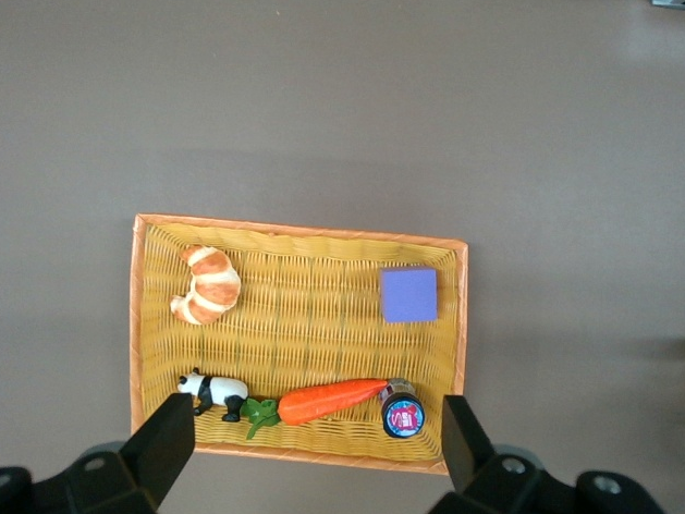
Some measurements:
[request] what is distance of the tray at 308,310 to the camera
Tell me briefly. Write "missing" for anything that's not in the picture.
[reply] Approximately 0.556 m.
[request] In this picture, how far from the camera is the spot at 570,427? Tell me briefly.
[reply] Around 0.566 m.
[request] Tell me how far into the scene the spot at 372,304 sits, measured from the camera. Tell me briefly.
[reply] 0.553 m or so.
